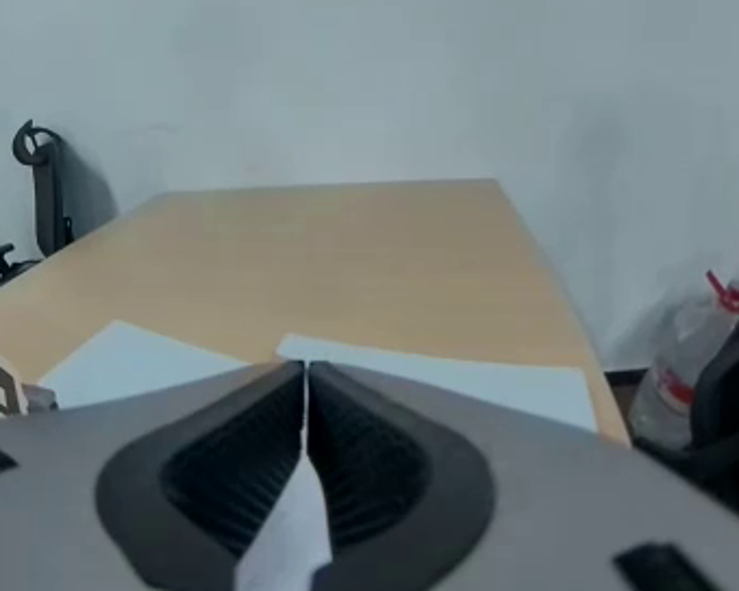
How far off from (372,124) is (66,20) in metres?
1.09

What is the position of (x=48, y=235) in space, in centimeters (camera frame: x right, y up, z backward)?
(-113.7, 13.4, -83.5)

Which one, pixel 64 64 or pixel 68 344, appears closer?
pixel 68 344

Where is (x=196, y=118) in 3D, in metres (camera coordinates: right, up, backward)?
(-0.471, 0.468, -0.719)

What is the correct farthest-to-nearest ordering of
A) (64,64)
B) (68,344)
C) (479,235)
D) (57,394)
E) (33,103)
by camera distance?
1. (33,103)
2. (64,64)
3. (479,235)
4. (68,344)
5. (57,394)

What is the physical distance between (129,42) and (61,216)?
2.129 feet

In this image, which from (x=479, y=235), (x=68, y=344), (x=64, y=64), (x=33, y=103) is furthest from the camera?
(x=33, y=103)

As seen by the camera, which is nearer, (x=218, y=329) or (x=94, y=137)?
(x=218, y=329)

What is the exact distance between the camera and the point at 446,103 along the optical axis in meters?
0.65

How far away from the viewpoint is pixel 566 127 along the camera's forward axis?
2.119ft

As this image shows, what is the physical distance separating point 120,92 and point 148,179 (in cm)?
29.8

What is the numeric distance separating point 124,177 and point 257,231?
2.259 ft

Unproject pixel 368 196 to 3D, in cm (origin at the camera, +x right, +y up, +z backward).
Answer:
(0.1, 21.9, -71.4)

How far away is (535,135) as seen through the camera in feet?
2.19

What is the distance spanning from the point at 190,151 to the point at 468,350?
2.878ft

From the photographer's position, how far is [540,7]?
0.49 meters

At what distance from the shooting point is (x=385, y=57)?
59.8 centimetres

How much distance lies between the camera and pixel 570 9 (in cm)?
48.6

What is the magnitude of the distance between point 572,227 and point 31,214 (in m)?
2.03

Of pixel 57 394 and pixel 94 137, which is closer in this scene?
pixel 57 394

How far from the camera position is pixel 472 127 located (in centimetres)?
67.5

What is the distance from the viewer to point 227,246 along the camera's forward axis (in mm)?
570

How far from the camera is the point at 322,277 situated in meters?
0.48
